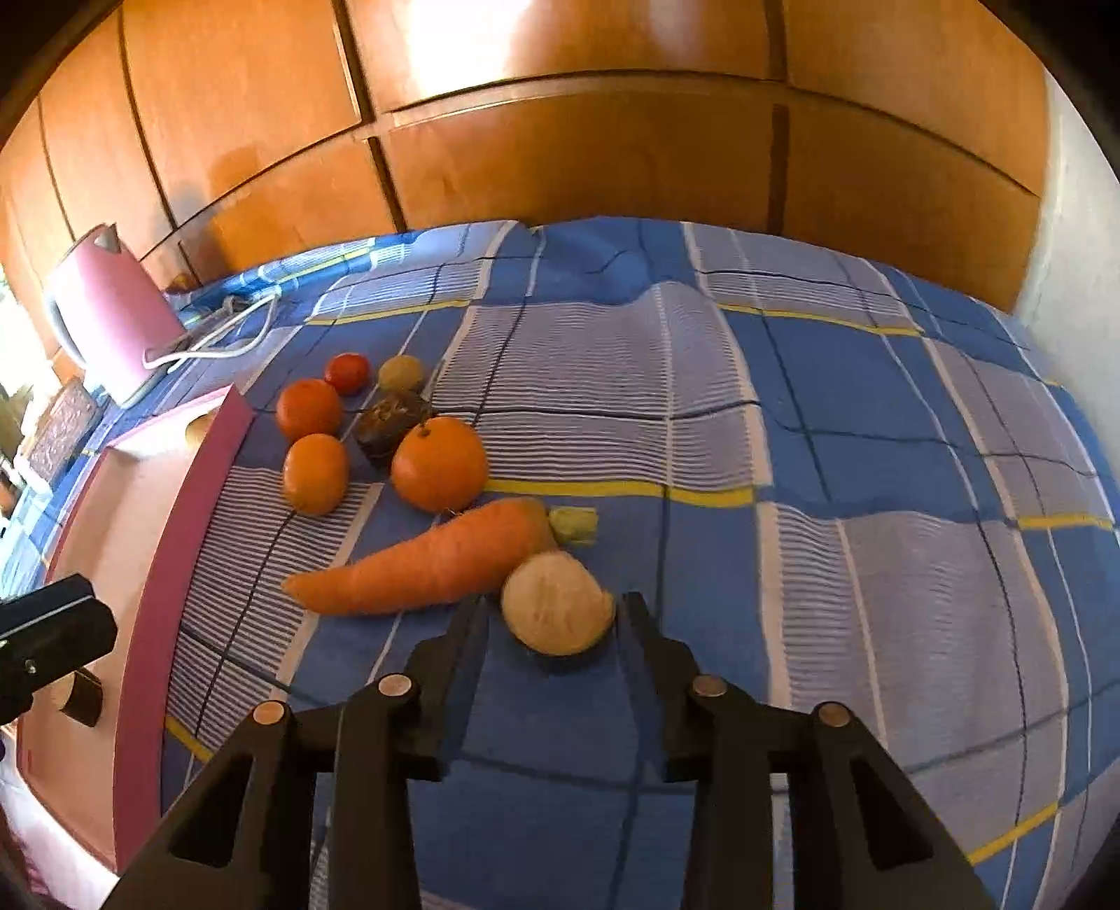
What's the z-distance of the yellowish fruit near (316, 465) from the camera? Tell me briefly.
The yellowish fruit near (316, 465) appears at a camera distance of 172 millimeters.
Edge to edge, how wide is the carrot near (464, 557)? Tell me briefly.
To grasp the carrot near (464, 557), the gripper must open about 23 millimeters.
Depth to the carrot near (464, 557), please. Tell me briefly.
The distance between the lens and the carrot near (464, 557) is 135 millimeters.
